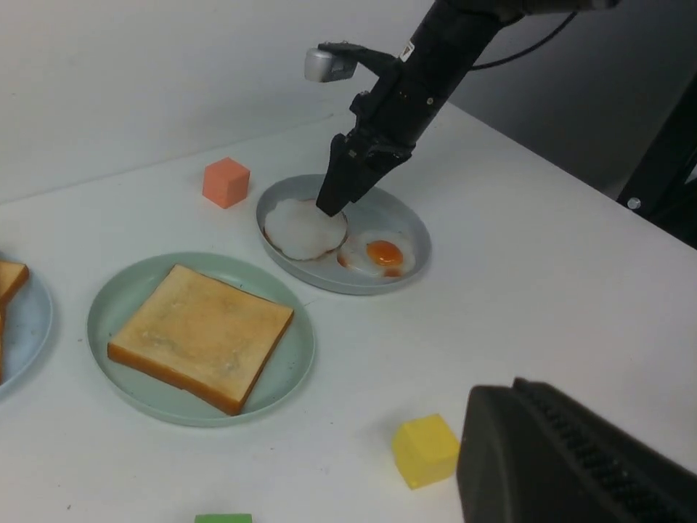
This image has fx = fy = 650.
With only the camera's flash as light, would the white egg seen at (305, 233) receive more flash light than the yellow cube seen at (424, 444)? no
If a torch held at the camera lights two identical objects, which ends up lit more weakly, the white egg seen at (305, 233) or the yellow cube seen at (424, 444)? the white egg
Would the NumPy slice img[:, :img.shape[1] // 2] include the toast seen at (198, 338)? yes
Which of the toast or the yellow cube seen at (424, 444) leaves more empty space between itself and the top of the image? the yellow cube
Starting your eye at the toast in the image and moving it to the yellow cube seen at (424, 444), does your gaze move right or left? right
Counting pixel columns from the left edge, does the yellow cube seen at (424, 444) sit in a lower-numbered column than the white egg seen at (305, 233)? no
